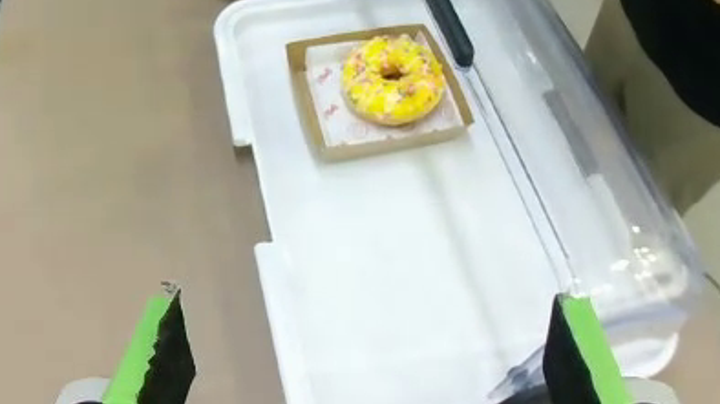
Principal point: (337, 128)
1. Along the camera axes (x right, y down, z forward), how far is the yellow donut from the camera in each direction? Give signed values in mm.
[50, -48, 610]
